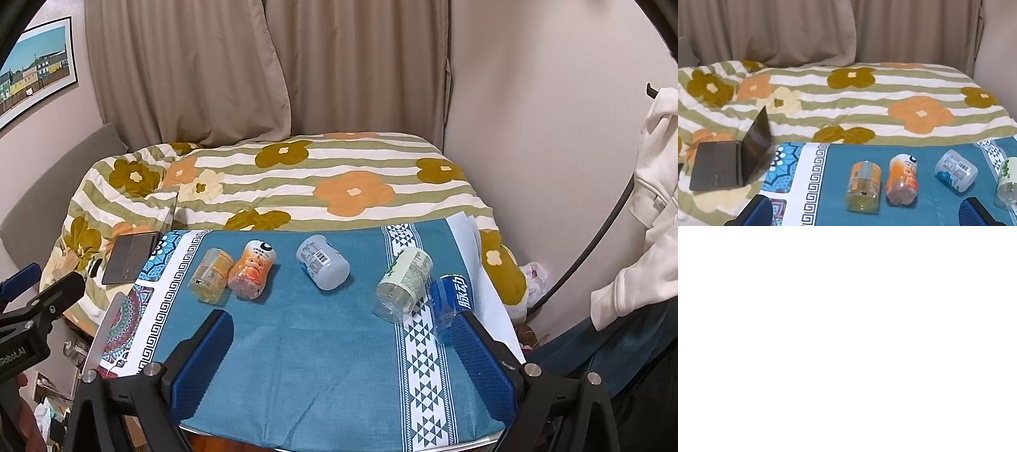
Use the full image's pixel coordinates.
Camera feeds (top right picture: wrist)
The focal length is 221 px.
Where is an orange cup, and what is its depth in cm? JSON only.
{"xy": [903, 184], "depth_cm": 37.6}
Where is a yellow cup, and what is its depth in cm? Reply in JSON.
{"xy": [863, 187], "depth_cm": 37.0}
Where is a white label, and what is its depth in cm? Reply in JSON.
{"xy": [955, 170], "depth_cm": 40.8}
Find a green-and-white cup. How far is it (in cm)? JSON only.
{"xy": [1011, 178], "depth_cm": 37.6}
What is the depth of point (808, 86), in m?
1.149
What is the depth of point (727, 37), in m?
1.244
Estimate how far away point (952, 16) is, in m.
1.349
